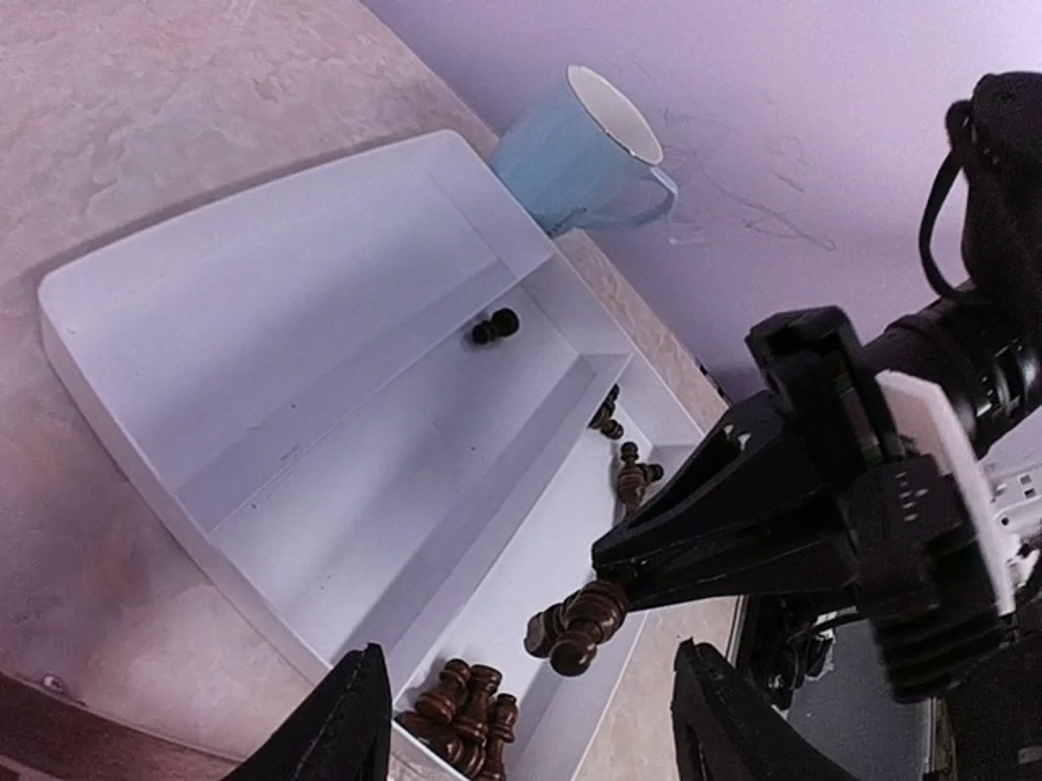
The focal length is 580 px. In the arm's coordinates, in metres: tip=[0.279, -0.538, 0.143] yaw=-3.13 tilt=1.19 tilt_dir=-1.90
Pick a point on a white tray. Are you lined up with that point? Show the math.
White tray: at (385, 480)
Going straight down, the gripper lands at: (303, 697)
Error right in the image ≈ 0.025 m
Error up in the image ≈ 0.096 m
Image right, in the arm's axes = (cos(yaw), sin(yaw)) = (cos(-3.13), sin(-3.13)) = (-1.000, -0.012)
Image up, in the arm's axes = (-sin(yaw), cos(yaw)) = (0.012, -1.000)
Move = error right · image right + error up · image up = 0.025 · (-1.000, -0.012) + 0.096 · (0.012, -1.000) = (-0.024, -0.096) m
Target = tip + move = (0.279, -0.538) + (-0.024, -0.096) = (0.255, -0.634) m
Length of the move = √((-0.024)² + (-0.096)²) = 0.099 m
Lined up (within 0.02 m)? 0.099 ≥ 0.02, so no
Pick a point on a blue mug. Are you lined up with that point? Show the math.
Blue mug: at (583, 142)
Going straight down, the gripper lands at: (303, 697)
Error right in the image ≈ 0.068 m
Error up in the image ≈ 0.275 m
Image right, in the arm's axes = (cos(yaw), sin(yaw)) = (cos(-3.13), sin(-3.13)) = (-1.000, -0.012)
Image up, in the arm's axes = (-sin(yaw), cos(yaw)) = (0.012, -1.000)
Move = error right · image right + error up · image up = 0.068 · (-1.000, -0.012) + 0.275 · (0.012, -1.000) = (-0.065, -0.276) m
Target = tip + move = (0.279, -0.538) + (-0.065, -0.276) = (0.214, -0.814) m
Length of the move = √((-0.065)² + (-0.276)²) = 0.284 m
Lined up (within 0.02 m)? 0.284 ≥ 0.02, so no
